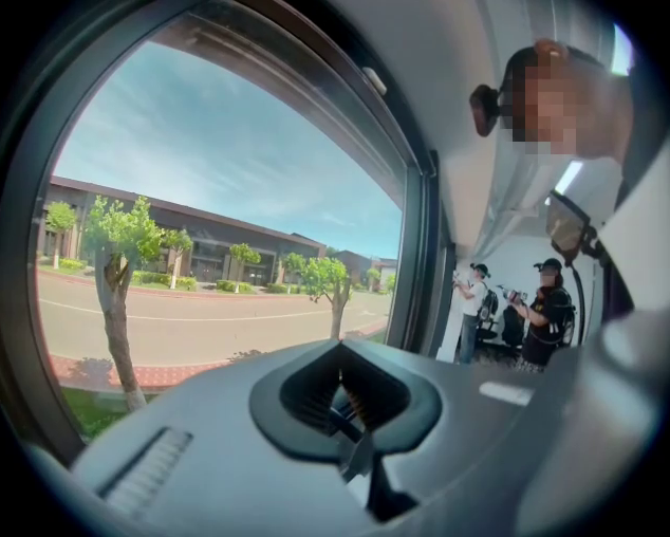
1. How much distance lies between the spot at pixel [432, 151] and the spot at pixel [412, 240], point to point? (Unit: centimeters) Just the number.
41.9
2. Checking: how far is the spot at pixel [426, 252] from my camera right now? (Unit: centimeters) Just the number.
51.7
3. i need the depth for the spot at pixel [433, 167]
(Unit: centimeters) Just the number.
48.5
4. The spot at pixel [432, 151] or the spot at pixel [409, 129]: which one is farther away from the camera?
spot at pixel [432, 151]
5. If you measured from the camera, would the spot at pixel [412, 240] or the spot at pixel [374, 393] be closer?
spot at pixel [374, 393]
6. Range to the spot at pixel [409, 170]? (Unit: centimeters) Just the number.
55.0
